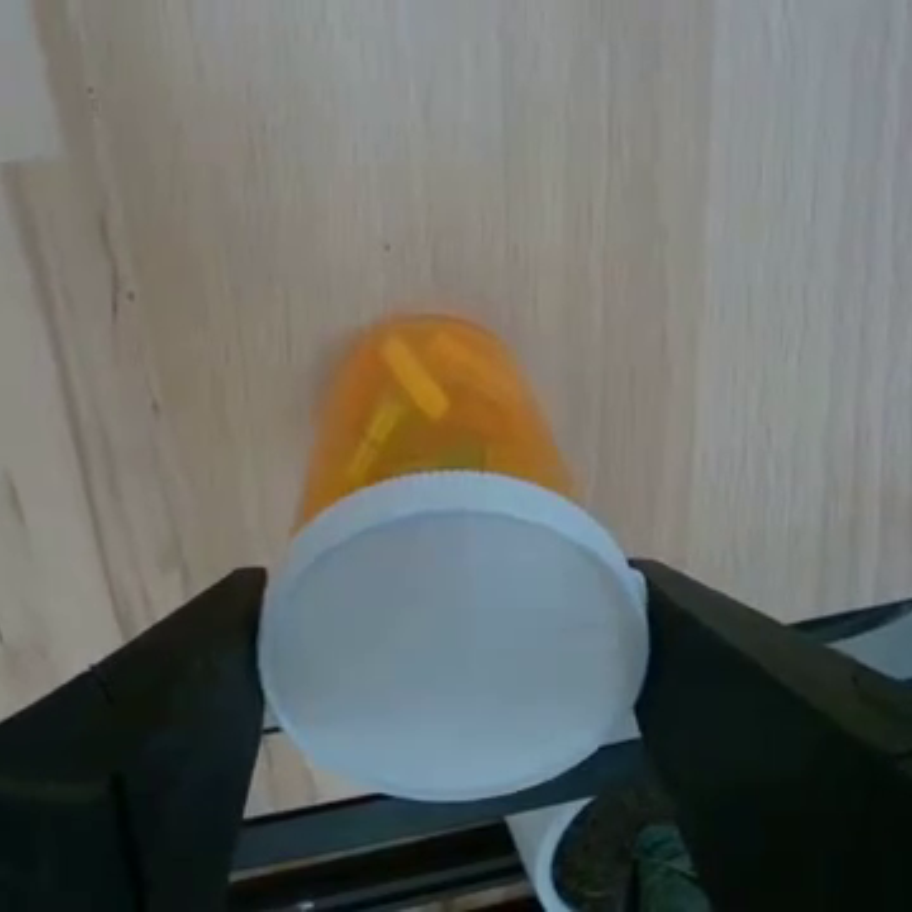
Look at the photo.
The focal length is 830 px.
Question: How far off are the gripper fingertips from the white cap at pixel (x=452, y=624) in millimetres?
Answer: 19

